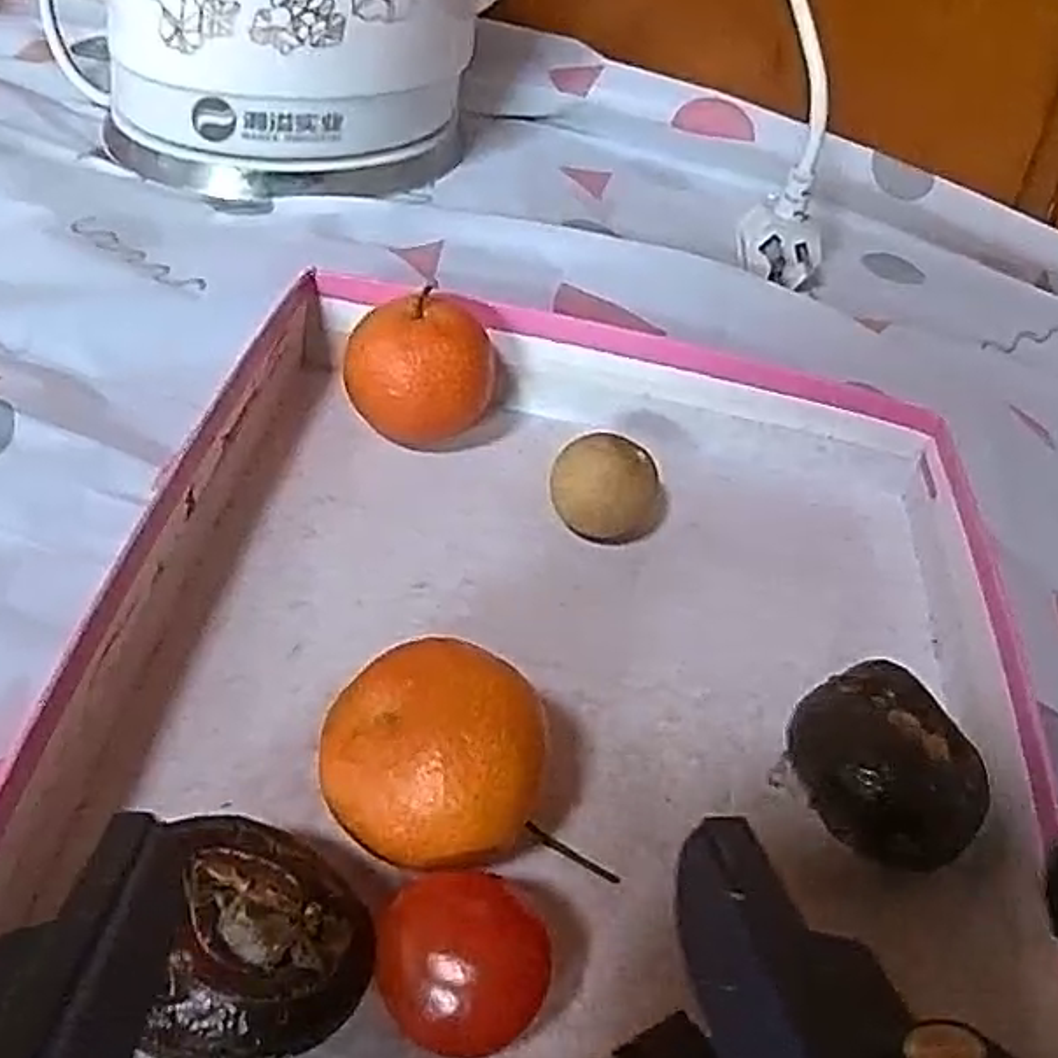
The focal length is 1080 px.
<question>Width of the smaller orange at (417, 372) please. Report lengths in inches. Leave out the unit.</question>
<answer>1.6</answer>
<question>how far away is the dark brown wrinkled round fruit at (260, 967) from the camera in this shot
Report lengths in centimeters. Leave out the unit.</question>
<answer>14.9</answer>
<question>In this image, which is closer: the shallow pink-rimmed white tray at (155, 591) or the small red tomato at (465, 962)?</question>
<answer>small red tomato</answer>
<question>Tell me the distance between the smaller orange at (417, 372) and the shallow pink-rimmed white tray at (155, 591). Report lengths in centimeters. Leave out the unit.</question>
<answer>8.7</answer>
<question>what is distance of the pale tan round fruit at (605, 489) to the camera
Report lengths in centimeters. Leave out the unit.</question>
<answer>25.0</answer>
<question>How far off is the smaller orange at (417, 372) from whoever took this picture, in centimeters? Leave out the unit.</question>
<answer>26.1</answer>
